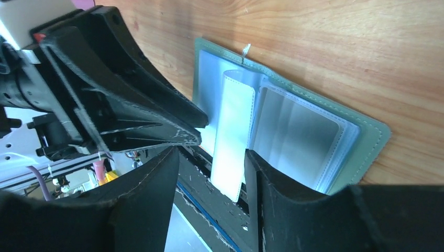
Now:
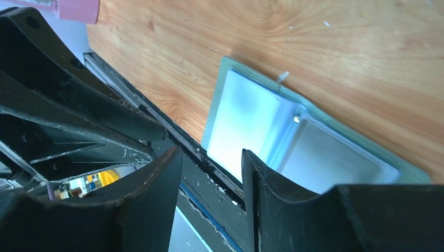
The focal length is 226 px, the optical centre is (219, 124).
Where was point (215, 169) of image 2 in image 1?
[206, 162]
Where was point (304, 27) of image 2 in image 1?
out of view
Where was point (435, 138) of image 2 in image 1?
[389, 84]
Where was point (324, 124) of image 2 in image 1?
[285, 90]
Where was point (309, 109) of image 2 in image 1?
[271, 77]
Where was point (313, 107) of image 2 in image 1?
[274, 75]
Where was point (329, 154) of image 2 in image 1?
[293, 121]
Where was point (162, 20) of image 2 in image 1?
[144, 18]
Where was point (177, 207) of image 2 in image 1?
[174, 204]
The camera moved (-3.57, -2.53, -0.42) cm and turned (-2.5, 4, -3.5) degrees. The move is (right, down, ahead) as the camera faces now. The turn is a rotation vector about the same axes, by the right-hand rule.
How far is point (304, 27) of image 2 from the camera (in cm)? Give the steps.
Match in image 1: out of view, so can't triangulate
Estimated depth ~ 14.7 cm
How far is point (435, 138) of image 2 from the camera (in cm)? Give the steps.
Match in image 1: (389, 84)
Lens distortion: small
Without the rotation = (389, 84) rotated by (2.5, -4, 3.5) degrees = (369, 86)
Shift in x = 369 - 435 = -66 px
Pixels from centre = 369 - 219 = 150 px
Depth = (focal length * move right - pixels from centre * move ahead) / shift = (226 * (-3.57) - 150 * (-0.42)) / (-66) = (-806.82 - (-63)) / (-66) = -743.82 / (-66) = 11.3 cm
